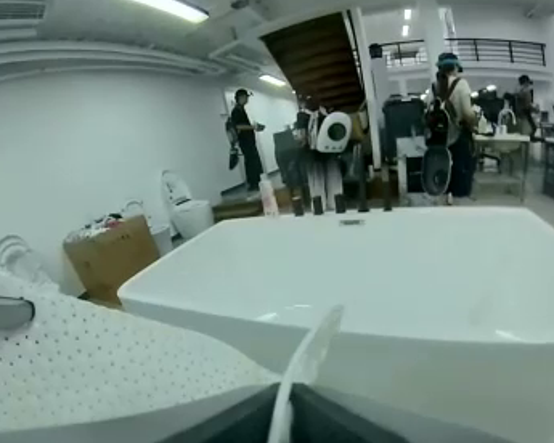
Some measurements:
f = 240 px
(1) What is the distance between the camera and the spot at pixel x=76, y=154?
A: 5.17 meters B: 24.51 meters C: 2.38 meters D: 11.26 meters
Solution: C
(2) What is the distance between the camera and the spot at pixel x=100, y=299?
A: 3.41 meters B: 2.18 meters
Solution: B
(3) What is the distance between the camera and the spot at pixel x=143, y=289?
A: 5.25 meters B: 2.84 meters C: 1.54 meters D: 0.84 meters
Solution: D
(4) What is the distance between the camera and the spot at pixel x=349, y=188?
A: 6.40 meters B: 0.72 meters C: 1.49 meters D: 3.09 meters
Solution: D
